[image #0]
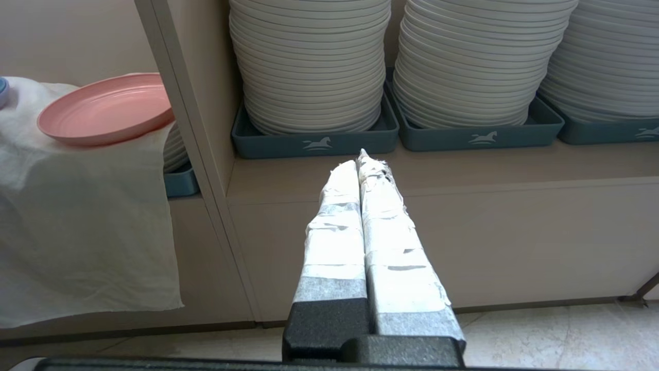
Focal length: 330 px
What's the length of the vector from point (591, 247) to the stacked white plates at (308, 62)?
Just about 58.6 cm.
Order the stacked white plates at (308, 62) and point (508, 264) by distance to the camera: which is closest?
The stacked white plates at (308, 62) is nearer.
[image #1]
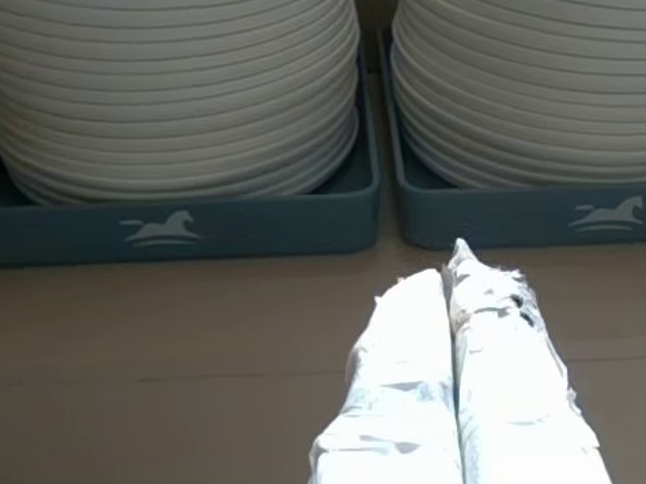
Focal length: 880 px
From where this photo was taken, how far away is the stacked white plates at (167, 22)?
About 46.1 cm from the camera.
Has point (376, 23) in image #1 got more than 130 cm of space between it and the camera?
No
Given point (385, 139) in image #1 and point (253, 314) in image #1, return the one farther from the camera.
Point (385, 139) in image #1, I'd say.
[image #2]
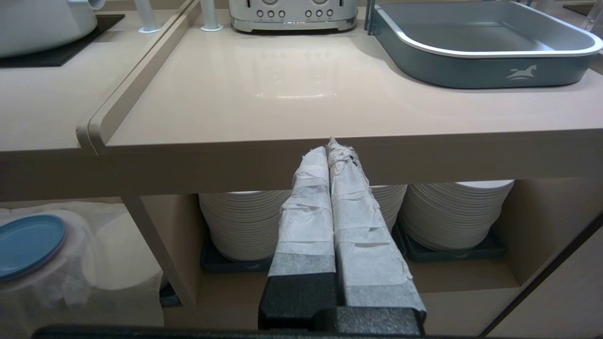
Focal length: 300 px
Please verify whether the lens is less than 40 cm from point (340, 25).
No
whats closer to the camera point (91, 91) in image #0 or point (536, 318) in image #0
point (91, 91) in image #0
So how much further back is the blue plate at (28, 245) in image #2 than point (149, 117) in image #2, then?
Close to 30.9 cm.
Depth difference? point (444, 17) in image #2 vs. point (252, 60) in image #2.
About 12.0 cm.
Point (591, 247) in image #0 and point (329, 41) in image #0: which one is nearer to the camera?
Point (329, 41) in image #0 is nearer.
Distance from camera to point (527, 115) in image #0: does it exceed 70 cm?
No
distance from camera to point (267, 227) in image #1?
It's about 51.1 cm away.
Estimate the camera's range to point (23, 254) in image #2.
Maybe 72.6 cm.
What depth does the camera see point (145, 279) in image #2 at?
Looks like 67.9 cm.
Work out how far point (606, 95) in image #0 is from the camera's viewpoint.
It's about 52.0 cm away.
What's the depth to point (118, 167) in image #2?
41.1 cm, roughly.
